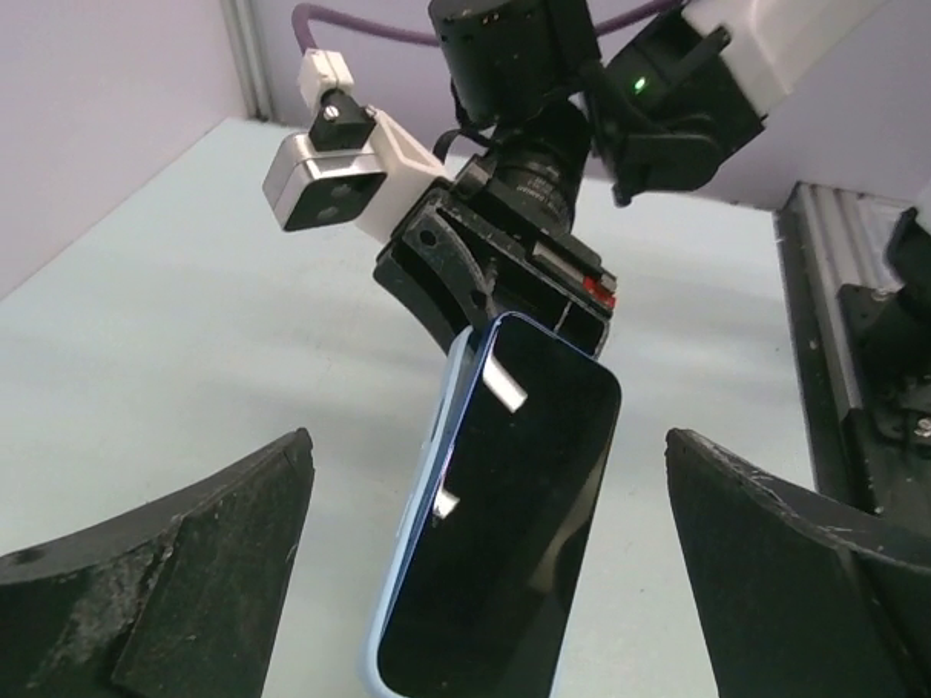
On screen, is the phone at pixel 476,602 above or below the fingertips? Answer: below
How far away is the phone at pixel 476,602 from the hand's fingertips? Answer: 81 mm
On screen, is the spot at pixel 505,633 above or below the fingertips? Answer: below
